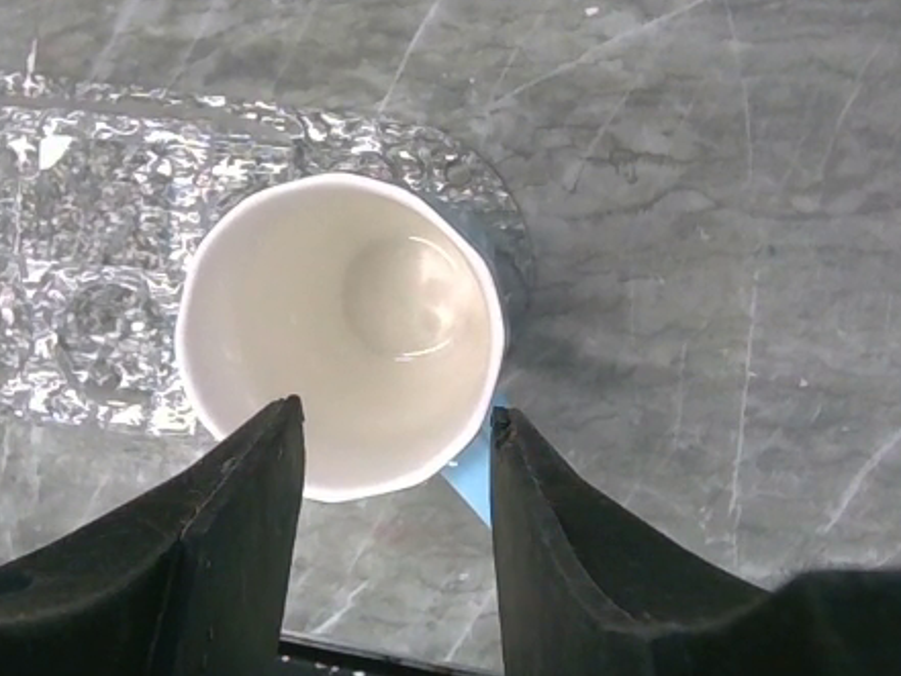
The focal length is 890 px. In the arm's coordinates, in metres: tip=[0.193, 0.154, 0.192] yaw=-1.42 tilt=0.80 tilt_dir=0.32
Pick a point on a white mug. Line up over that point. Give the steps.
White mug: at (291, 321)
Going straight down, the gripper lands at: (488, 325)
Error right in the picture ≈ -0.055 m
Error up in the picture ≈ 0.005 m
Picture right, in the arm's axes = (cos(yaw), sin(yaw)) = (cos(-1.42), sin(-1.42)) = (0.150, -0.989)
Picture up, in the arm's axes = (-sin(yaw), cos(yaw)) = (0.989, 0.150)
Move = error right · picture right + error up · picture up = -0.055 · (0.150, -0.989) + 0.005 · (0.989, 0.150) = (-0.003, 0.055) m
New position = tip + move = (0.193, 0.154) + (-0.003, 0.055) = (0.190, 0.209) m
Length of the move = √((-0.003)² + 0.055²) = 0.055 m
Lined up before moving (within 0.02 m)? 0.055 ≥ 0.02, so no
